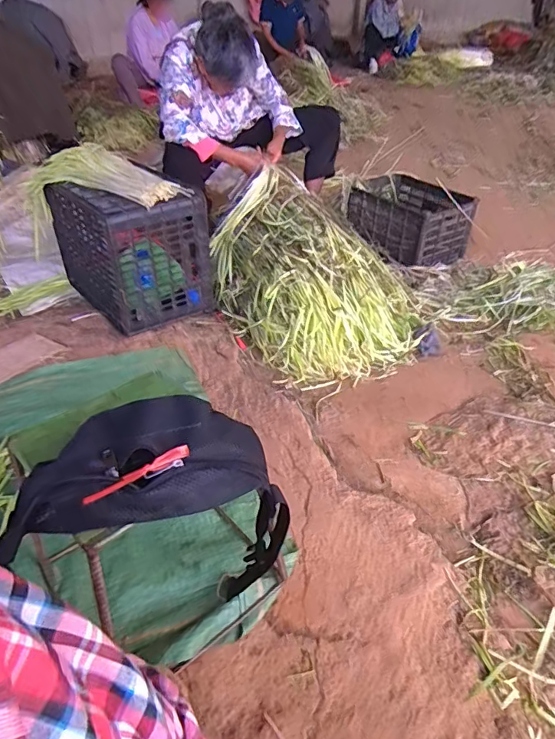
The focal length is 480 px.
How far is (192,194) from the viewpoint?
3.947ft

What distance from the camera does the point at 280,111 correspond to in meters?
1.702

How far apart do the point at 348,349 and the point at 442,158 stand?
71.94 inches

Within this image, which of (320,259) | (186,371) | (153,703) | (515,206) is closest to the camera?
(153,703)

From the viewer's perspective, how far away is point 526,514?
35.81 inches

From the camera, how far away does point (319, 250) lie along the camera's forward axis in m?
1.298

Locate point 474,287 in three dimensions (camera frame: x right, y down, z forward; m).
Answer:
(0.610, -0.253, 1.520)

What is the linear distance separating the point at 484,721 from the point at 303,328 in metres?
0.861

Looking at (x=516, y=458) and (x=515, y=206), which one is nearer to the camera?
(x=516, y=458)

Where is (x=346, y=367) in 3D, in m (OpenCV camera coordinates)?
(0.176, -0.005, 1.244)

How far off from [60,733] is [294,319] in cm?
113.4

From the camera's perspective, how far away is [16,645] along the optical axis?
14.6cm

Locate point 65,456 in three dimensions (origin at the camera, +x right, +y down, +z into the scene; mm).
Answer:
(-224, 92, 496)

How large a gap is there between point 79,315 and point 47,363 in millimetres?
241

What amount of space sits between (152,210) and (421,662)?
3.496 feet

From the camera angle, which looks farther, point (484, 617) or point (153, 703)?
point (484, 617)

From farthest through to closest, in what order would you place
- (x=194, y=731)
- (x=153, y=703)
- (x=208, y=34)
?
(x=208, y=34), (x=194, y=731), (x=153, y=703)

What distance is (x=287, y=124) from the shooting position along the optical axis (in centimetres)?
171.7

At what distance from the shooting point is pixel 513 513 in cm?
91.5

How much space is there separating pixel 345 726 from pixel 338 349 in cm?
82.0

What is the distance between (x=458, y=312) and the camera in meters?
1.465

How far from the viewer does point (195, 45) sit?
56.95 inches
